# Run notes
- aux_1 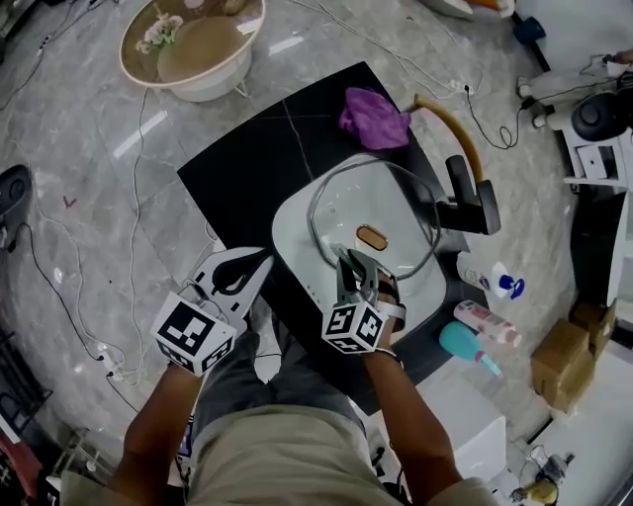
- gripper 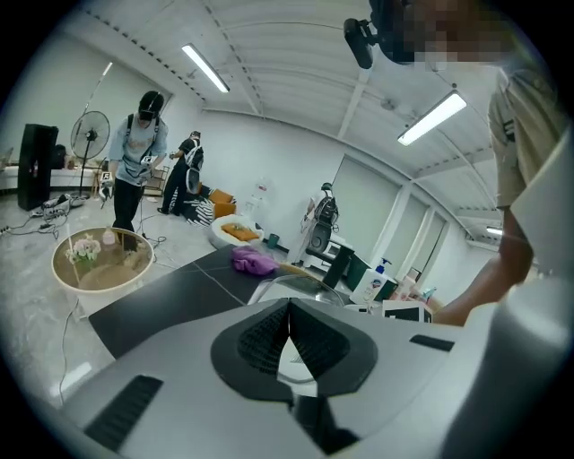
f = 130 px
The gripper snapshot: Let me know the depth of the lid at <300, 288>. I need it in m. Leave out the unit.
0.43
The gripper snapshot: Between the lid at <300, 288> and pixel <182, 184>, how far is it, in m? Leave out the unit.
2.83
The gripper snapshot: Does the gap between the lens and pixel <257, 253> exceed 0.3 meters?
yes
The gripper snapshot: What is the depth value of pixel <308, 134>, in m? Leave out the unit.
2.60
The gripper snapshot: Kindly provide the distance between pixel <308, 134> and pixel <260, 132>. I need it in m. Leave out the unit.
1.12
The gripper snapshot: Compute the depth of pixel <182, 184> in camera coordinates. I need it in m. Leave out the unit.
2.12
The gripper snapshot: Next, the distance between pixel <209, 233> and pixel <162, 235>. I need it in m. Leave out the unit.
0.70
